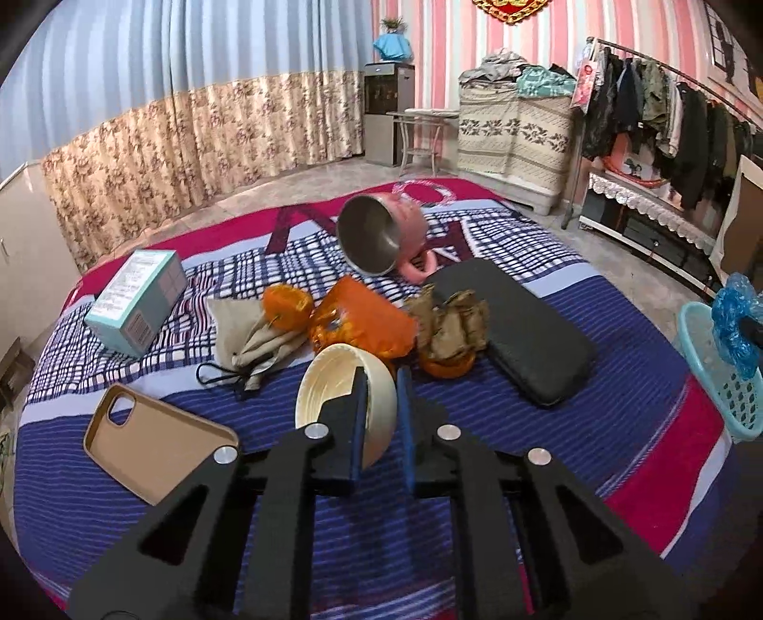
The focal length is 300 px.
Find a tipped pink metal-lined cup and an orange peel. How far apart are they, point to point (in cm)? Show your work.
Tipped pink metal-lined cup: pixel (381, 238), depth ≈ 29.4 cm
Orange peel: pixel (286, 308), depth ≈ 20.7 cm
Offset across the image ≈ 9.8 cm
Depth offset = 29.4 − 20.7 = 8.7 cm
Distance = √(offset across the image² + depth offset²) = √(9.8² + 8.7²) = 13.1 cm
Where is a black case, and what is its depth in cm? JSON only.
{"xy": [515, 325], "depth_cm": 21.6}
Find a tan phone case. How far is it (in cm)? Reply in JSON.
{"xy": [151, 443], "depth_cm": 14.6}
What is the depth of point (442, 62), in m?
1.906
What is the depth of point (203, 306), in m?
0.247
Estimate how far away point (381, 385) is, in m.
0.114
